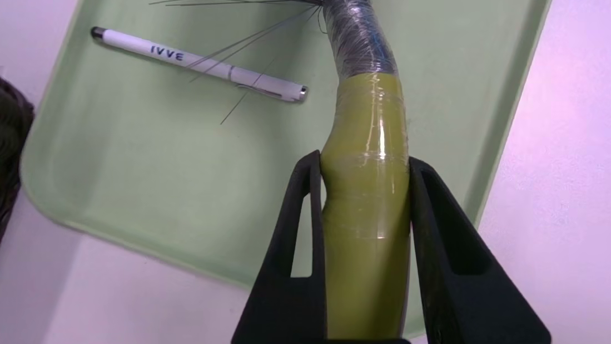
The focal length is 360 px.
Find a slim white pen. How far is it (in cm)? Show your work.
Pixel: (198, 64)
Endpoints: (90, 30), (304, 96)
Apparent size = √((304 - 90)² + (96 - 30)²) = 224 px
Actual size ≈ 13.9 cm
Distance from the camera = focal length · actual size / apparent size = 360 · 13.9 / 224 = 22.3 cm
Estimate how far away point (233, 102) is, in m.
0.219
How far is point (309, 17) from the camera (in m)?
0.220
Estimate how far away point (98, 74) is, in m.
0.222
